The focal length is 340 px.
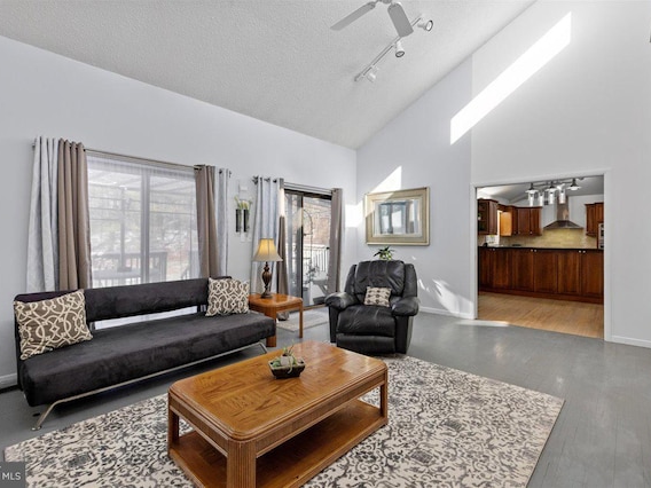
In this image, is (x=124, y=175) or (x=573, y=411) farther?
(x=124, y=175)

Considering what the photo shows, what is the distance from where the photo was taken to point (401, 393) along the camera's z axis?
2.83m

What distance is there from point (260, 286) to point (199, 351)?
2.04 m

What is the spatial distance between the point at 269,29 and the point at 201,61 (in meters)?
0.86

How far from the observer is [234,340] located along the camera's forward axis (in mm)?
3378

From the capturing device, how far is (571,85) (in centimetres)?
465

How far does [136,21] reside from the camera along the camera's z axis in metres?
3.22

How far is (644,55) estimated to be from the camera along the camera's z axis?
13.6ft

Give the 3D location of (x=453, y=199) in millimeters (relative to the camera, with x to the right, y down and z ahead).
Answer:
(2072, -719, 5680)

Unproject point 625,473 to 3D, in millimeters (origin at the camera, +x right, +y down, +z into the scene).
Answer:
(1622, 1246, 1929)

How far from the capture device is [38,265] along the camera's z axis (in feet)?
10.2

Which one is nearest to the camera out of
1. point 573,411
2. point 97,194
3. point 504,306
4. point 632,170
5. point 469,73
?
point 573,411

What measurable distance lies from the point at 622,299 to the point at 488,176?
2266 mm

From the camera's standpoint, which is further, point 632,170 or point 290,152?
point 290,152

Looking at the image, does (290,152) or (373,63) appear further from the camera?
(290,152)

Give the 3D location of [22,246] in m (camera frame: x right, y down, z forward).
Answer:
(-2.82, 0.03, 3.09)

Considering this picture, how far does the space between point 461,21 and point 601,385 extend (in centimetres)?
452

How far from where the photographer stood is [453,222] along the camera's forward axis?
5681 millimetres

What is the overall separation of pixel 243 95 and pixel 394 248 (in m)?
3.66

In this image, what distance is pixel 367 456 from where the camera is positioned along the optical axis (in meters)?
2.02

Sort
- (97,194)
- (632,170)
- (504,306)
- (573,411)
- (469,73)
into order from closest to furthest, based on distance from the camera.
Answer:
(573,411)
(97,194)
(632,170)
(469,73)
(504,306)

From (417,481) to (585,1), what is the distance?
5858 mm

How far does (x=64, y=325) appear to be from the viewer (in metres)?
2.69
